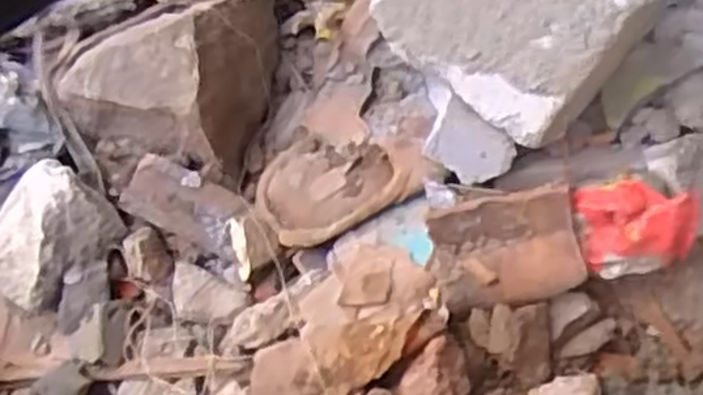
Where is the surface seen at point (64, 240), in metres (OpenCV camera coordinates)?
(-0.230, 0.034, 0.720)

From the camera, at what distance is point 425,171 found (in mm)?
740

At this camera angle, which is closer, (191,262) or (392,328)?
(392,328)

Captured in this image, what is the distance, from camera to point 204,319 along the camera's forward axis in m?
0.753

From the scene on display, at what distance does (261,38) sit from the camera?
2.568ft

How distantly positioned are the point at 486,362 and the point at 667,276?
164 mm

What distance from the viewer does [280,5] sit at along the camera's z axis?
828mm

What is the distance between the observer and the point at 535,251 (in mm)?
701

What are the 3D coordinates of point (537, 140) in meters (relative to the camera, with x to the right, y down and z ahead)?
(0.150, -0.046, 0.711)

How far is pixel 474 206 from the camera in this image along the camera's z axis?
70.1 cm

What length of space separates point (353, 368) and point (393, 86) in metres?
0.258

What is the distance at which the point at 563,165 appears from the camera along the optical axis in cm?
74.3

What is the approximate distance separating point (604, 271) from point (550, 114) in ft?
0.422

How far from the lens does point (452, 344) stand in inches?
26.91

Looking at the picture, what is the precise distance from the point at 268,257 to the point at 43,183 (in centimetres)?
19.1

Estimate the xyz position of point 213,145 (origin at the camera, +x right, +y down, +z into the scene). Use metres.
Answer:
(-0.119, -0.045, 0.772)

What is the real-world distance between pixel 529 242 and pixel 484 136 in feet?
0.307

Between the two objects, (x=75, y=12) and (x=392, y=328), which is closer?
(x=392, y=328)

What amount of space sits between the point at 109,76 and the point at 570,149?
1.279 ft

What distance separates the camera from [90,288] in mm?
733
